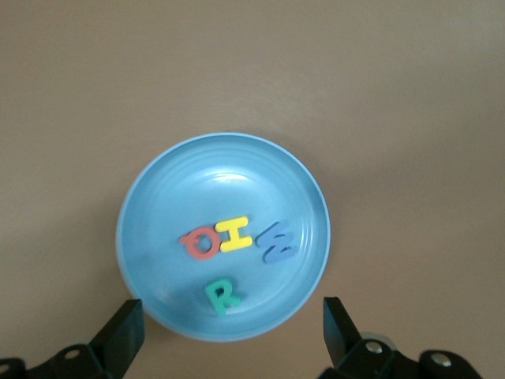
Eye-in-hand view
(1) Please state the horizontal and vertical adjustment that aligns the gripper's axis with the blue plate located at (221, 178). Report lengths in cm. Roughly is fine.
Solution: The gripper should go 2 centimeters to the left and 6 centimeters up.
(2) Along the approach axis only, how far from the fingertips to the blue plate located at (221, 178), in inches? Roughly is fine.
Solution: 6 inches forward.
